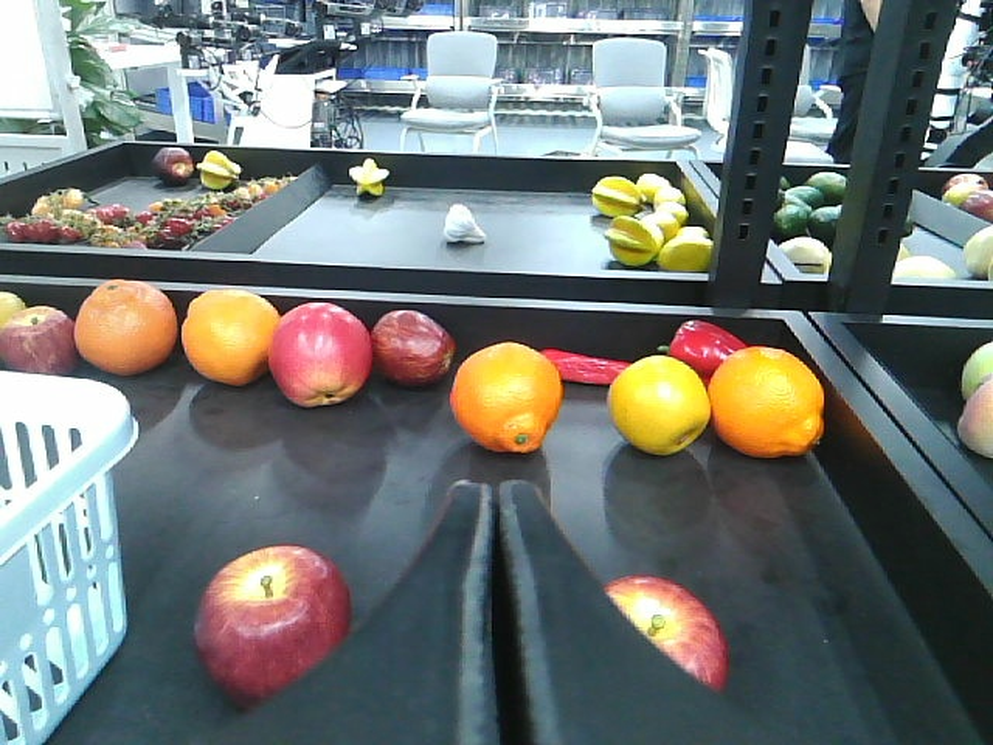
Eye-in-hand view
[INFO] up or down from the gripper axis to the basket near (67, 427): down
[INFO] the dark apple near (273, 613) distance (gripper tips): 11.9 inches
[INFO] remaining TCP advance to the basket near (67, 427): 11.1 inches
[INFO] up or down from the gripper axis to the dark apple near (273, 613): down
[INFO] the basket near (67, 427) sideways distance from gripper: left 9.2 inches
